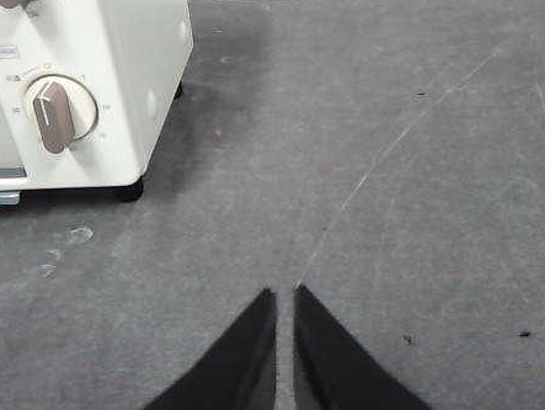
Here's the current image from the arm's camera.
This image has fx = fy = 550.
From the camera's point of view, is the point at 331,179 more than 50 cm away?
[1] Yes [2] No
[2]
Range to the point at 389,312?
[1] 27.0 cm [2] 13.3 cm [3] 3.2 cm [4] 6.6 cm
[1]
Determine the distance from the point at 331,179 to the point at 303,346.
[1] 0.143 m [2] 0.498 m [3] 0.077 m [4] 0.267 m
[4]
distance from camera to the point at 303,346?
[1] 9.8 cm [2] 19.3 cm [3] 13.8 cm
[1]
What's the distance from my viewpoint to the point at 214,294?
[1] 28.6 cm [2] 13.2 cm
[1]
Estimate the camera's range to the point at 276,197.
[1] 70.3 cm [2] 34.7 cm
[2]
